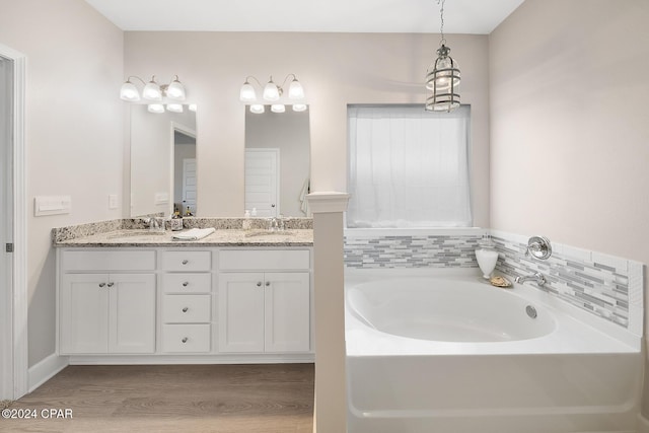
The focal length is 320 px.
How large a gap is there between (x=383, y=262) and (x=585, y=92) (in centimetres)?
169

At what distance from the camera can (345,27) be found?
8.47 ft

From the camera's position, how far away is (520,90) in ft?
7.43

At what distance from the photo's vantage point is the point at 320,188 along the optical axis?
2691mm

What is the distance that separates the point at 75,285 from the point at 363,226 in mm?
2111

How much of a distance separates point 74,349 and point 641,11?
3.61m

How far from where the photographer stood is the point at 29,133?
187 centimetres

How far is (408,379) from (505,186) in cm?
180

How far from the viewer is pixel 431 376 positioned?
1.37 m

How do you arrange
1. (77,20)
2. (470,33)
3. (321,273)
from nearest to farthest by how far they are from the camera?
(321,273) → (77,20) → (470,33)

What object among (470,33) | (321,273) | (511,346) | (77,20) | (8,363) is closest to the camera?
(321,273)

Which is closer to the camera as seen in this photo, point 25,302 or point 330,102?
point 25,302

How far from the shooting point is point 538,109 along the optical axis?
208 centimetres

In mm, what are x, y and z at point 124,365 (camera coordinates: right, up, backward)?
(-1386, -1032, -2189)

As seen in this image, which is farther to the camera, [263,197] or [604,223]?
[263,197]

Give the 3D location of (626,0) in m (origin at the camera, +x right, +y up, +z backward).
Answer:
(1.41, 1.01, -1.48)

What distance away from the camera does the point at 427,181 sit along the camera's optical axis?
2.72 meters

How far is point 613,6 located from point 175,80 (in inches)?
112

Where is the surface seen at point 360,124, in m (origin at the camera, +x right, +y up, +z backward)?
(0.31, 0.79, -2.71)

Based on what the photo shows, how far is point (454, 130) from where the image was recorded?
8.91 feet

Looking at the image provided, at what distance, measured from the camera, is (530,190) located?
218 cm

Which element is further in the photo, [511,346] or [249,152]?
[249,152]

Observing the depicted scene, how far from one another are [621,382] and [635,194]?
2.81ft
